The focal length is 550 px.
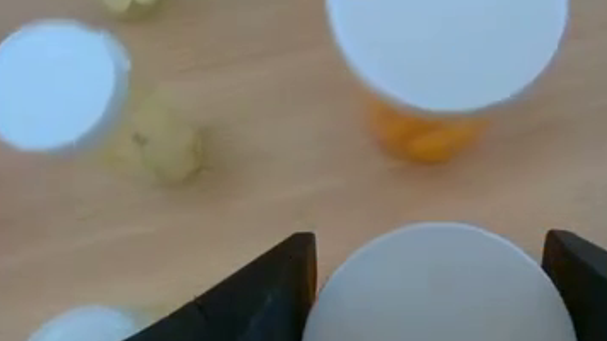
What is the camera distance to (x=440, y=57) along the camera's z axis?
10.8 centimetres

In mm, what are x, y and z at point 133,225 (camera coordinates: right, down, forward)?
(-50, 17, 176)

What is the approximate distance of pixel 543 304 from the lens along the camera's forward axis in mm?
80

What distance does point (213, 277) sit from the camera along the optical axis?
0.560 feet

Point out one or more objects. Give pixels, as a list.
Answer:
- white-capped bottle [440, 338]

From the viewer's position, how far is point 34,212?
0.181 m

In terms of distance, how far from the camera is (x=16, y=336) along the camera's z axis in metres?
0.175

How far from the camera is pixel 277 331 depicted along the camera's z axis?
0.080 metres

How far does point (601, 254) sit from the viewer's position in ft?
0.287

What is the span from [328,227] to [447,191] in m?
0.038

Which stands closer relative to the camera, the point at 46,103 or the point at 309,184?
the point at 46,103

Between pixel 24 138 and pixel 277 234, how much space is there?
0.074 m

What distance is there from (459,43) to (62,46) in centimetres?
8.3

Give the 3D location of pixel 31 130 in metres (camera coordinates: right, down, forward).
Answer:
(-0.054, -0.008, 0.120)

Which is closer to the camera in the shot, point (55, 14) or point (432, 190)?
point (432, 190)

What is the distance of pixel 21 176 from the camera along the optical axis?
0.602 ft

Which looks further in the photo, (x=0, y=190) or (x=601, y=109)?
(x=0, y=190)
